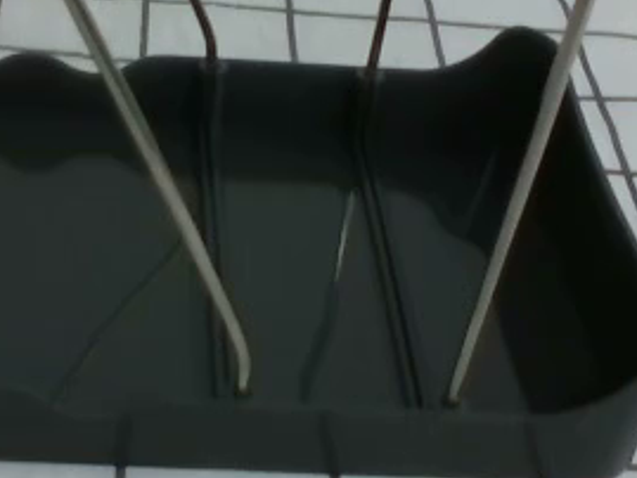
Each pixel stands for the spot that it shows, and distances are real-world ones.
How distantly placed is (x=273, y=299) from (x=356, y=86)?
80mm

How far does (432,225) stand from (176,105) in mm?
83

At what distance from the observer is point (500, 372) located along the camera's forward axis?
36.7cm

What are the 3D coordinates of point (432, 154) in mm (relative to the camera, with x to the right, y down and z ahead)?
(34, -25, 434)

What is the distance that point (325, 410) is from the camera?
12.40 inches

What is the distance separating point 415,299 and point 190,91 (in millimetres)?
93

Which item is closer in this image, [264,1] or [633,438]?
[633,438]

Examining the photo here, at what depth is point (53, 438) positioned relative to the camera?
1.027 ft

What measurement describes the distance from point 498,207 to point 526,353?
0.062 meters

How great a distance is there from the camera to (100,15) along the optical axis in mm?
470

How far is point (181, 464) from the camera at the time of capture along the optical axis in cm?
32.4

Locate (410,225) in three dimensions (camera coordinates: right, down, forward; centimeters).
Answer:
(2.6, -0.4, 41.1)

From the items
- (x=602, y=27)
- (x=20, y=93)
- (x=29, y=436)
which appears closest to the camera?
(x=29, y=436)

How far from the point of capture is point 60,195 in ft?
1.298

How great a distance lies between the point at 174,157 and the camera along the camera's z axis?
0.417 m

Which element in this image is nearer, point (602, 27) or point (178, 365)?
point (178, 365)

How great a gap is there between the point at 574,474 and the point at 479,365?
4.1 cm

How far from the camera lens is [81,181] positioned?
1.318ft

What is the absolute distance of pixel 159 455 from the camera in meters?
0.321

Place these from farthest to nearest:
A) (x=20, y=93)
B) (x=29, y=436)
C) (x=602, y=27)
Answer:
(x=602, y=27) > (x=20, y=93) > (x=29, y=436)

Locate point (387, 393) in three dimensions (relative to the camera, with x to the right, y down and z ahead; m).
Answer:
(0.017, 0.039, 0.359)

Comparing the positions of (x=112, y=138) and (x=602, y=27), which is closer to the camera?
(x=112, y=138)

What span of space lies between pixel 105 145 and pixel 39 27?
0.231 feet
